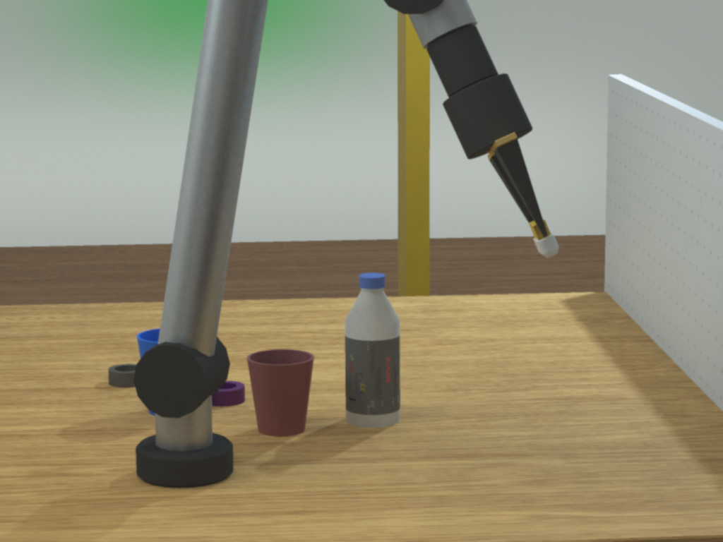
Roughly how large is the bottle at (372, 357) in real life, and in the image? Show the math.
Physical size ~ 17.8 cm
Endpoints: (372, 273), (372, 427)
Apparent size = 427 - 273 = 154 px
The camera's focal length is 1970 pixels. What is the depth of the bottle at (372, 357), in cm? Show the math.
Depth = focal length * physical size / apparent size = 1970 * 17.8 / 154 = 227.7 cm
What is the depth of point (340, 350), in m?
2.644
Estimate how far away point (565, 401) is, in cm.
238.1
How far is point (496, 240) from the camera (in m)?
6.983
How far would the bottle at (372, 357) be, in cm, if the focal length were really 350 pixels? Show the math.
Depth = focal length * physical size / apparent size = 350 * 17.8 / 154 = 40.5 cm
